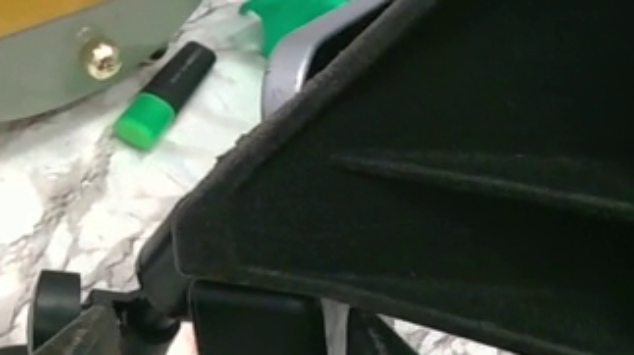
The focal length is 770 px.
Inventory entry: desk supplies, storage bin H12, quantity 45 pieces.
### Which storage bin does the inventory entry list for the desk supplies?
The desk supplies are listed in storage bin H12.

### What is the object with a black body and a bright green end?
A highlighter marker

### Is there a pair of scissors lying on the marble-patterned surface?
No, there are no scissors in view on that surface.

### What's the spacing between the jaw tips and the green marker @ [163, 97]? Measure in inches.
Around 13.8 inches

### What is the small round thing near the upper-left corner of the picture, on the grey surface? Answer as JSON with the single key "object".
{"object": "shiny gold knob"}

